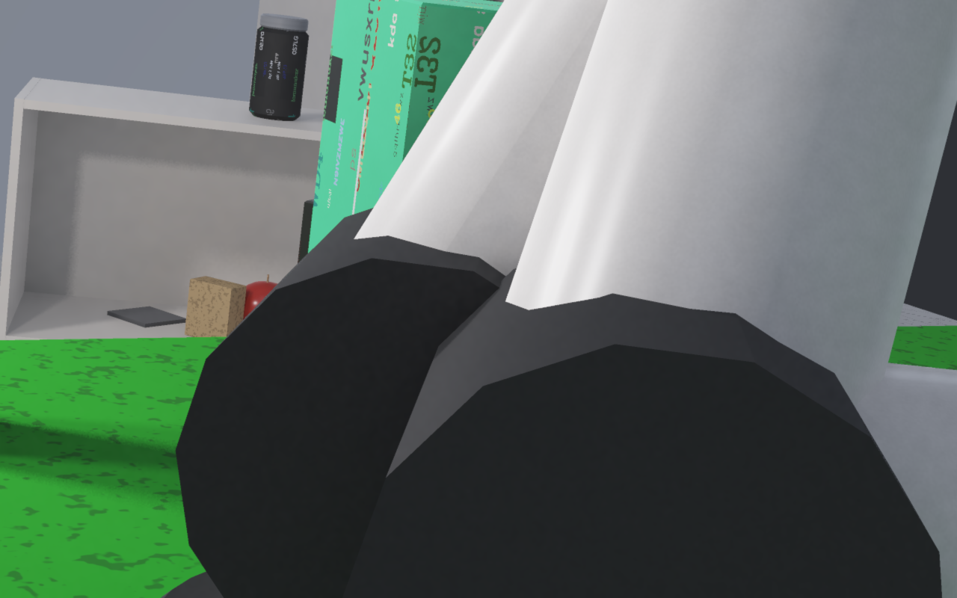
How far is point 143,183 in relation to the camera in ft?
7.770

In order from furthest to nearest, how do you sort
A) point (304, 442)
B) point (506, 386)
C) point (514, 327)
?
point (304, 442) → point (514, 327) → point (506, 386)

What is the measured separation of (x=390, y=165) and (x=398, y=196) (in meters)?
0.094

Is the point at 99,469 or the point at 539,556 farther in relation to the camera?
the point at 99,469

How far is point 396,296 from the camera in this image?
39.0 cm

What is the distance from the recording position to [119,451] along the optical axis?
0.700m

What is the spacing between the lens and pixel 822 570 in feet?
0.956

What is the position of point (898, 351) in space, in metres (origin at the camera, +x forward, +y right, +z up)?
(1.095, 0.258, -0.032)

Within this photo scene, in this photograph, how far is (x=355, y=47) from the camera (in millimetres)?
546

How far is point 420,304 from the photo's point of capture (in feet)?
1.278

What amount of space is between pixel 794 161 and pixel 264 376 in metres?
0.130

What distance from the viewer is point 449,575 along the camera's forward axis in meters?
0.296

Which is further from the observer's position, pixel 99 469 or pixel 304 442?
pixel 99 469

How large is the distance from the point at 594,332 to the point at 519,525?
0.115 ft

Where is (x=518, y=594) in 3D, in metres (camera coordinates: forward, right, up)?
(0.296, 0.007, -0.049)

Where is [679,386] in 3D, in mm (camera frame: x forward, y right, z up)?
(287, 32, -14)

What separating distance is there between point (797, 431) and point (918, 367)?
89 mm

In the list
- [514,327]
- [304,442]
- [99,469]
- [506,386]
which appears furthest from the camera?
[99,469]

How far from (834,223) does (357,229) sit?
157 millimetres

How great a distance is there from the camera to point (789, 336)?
1.067 feet

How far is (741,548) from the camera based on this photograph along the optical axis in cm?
29.1

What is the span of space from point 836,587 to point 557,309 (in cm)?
7.5

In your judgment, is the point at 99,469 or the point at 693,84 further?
the point at 99,469
